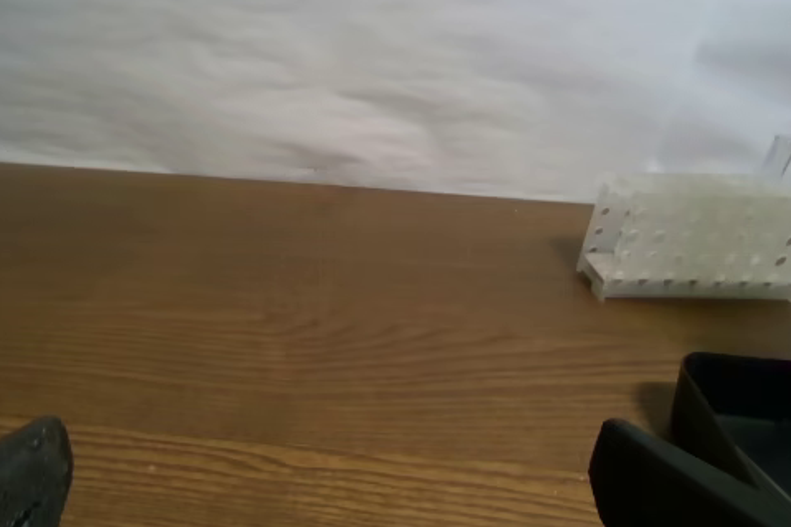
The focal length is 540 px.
Give the along-axis distance from the fingertip plane to the white rack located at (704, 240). A rough figure will do. -> 0.33 m.
left or right of the gripper, the white rack? -> Right.
